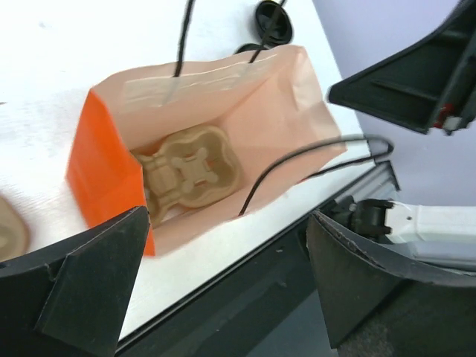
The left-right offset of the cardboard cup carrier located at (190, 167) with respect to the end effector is 0.066m to the left.
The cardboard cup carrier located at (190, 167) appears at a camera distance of 0.426m.
